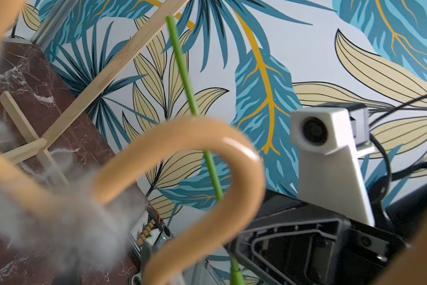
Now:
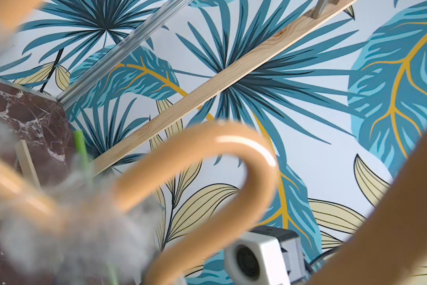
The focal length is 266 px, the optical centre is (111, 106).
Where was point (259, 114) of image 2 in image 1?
[240, 9]
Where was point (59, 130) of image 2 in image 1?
[41, 72]
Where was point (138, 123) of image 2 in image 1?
[120, 47]
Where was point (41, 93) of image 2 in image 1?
[13, 38]
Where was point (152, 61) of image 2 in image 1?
out of view
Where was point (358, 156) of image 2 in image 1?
[339, 30]
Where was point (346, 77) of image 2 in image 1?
out of view
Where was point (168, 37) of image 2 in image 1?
out of view
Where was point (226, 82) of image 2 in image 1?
out of view
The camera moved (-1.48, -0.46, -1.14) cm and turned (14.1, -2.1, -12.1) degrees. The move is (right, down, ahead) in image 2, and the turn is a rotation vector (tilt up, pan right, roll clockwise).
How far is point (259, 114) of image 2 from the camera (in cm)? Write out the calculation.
Same point in image 1: (240, 9)
Lens distortion: small, but non-square pixels can throw off triangulation
Estimated depth ≈ 65.6 cm
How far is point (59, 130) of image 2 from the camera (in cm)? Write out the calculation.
Same point in image 1: (41, 72)
Lens distortion: small
Without the rotation = (41, 72) rotated by (-14.1, 2.1, 12.1) degrees = (53, 125)
Disparity in x = 53 - 59 = -6 px, too small to triangulate
Estimated depth ≈ 78.8 cm
